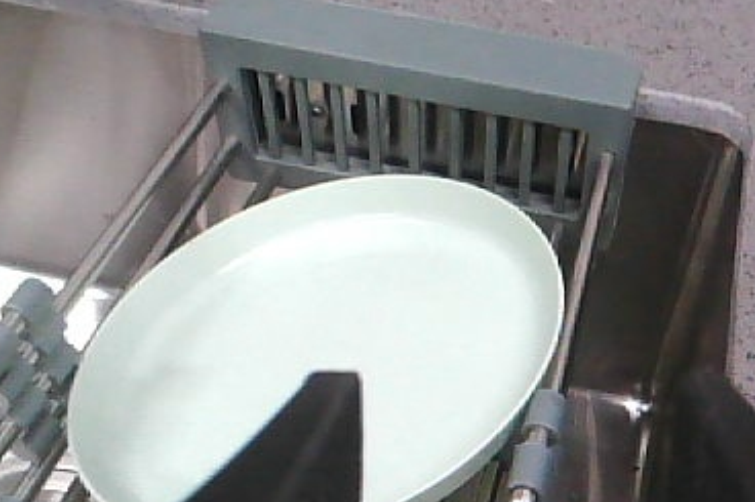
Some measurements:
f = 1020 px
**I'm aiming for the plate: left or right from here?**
Left.

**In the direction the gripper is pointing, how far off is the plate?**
Approximately 10.5 inches.

